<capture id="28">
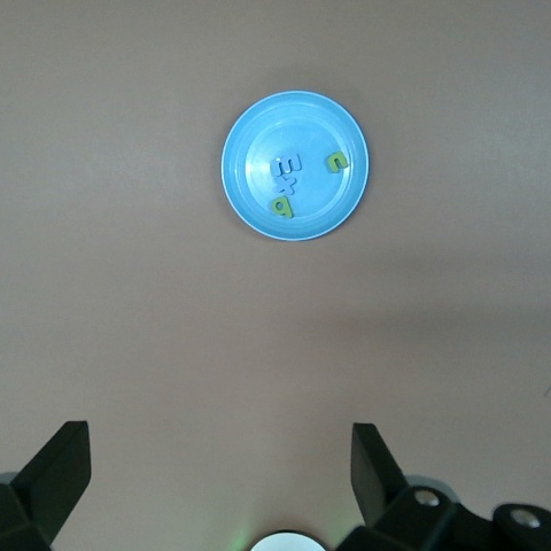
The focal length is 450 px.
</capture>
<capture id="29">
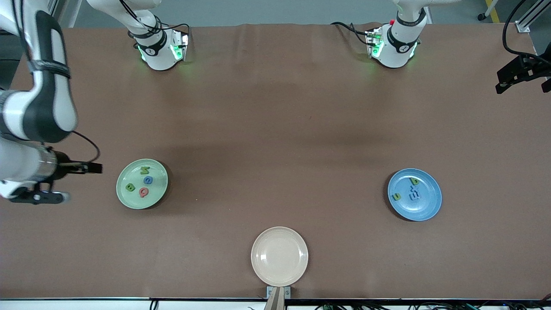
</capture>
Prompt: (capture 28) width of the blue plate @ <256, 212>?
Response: 200 mm

